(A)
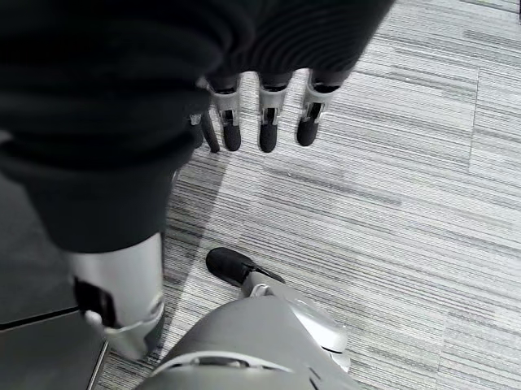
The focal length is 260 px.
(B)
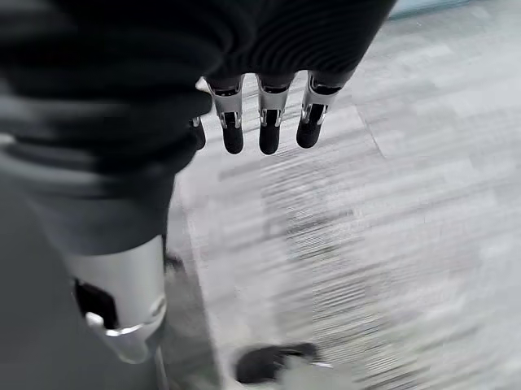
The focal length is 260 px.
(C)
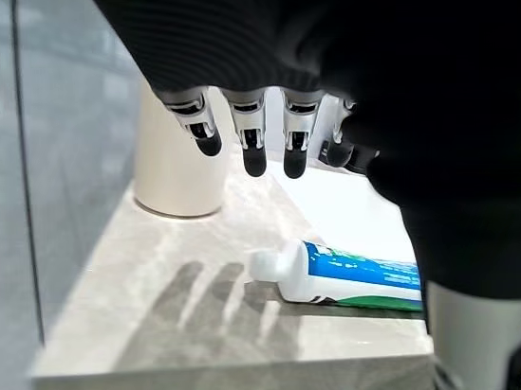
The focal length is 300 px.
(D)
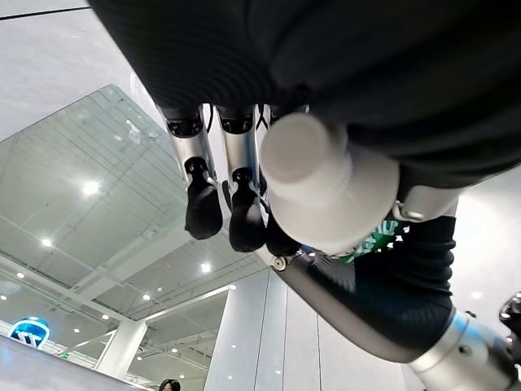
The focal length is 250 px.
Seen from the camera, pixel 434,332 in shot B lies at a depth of 53.8 cm.
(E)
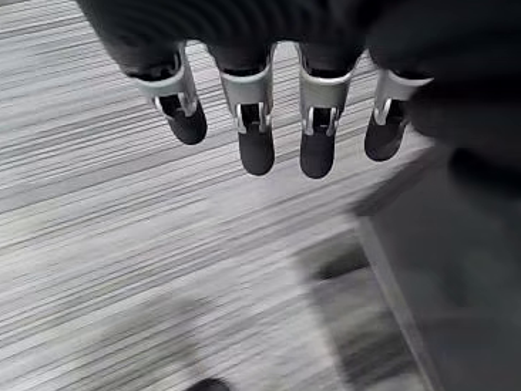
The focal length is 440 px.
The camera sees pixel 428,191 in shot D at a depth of 8.7 cm.
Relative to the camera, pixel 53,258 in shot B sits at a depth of 25.5 cm.
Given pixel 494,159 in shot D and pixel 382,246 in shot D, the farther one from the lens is pixel 382,246 in shot D.
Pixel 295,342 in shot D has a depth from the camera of 161.4 cm.
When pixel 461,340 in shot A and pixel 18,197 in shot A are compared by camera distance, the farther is pixel 461,340 in shot A.
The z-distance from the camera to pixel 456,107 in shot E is 6.3 cm.
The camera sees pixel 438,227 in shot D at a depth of 16.8 cm.
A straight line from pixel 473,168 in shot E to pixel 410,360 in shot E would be 64.6 cm long.
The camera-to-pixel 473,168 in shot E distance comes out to 6.7 cm.
